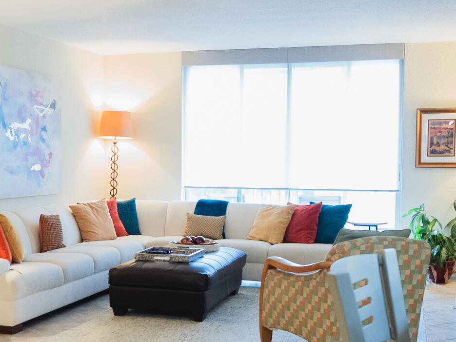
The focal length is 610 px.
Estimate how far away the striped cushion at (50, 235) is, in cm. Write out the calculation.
Endpoints: (52, 214), (52, 250)
Physical size ≈ 33.6 cm
Size in the image = 250 - 214 = 36 px
Distance = focal length · physical size / size in the image = 610 · 33.6 / 36 = 569.3 cm
